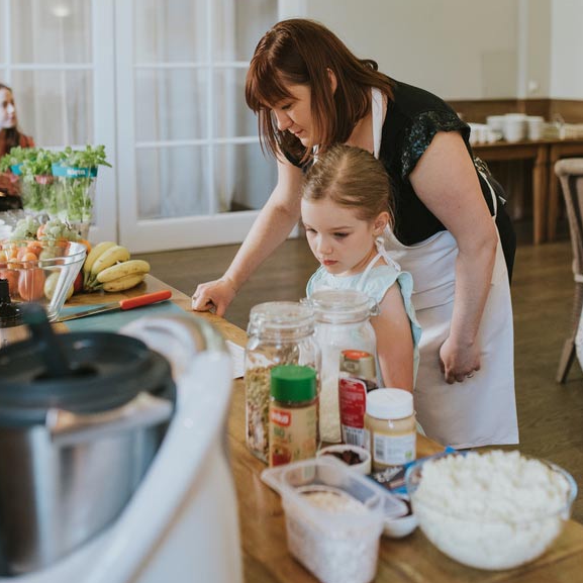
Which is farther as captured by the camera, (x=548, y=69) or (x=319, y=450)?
(x=548, y=69)

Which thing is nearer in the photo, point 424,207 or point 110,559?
point 110,559

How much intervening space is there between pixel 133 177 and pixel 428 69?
2.58m

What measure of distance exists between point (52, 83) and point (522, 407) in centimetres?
405

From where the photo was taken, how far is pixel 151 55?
6557 mm

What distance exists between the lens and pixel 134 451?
0.78m

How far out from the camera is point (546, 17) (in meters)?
7.76

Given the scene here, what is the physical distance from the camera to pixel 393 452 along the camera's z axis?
1213 mm

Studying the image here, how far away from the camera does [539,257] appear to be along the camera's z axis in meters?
6.61

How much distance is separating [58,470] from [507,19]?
761cm

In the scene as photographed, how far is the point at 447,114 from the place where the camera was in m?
1.96

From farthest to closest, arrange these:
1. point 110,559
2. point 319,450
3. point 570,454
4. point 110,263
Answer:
point 570,454 → point 110,263 → point 319,450 → point 110,559

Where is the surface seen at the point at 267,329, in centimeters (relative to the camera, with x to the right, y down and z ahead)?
(-4, 6, 131)

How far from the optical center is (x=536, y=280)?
233 inches

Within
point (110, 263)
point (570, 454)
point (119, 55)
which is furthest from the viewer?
point (119, 55)

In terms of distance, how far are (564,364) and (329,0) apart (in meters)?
3.86

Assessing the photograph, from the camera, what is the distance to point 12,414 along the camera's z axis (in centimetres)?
75

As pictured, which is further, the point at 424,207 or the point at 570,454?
the point at 570,454

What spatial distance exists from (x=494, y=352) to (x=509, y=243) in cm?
30

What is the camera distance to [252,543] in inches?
43.0

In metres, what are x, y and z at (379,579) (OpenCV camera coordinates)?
(0.10, 0.32, 1.01)

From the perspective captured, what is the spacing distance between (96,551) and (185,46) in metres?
6.23

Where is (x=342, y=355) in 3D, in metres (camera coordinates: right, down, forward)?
(0.08, 0.09, 1.34)
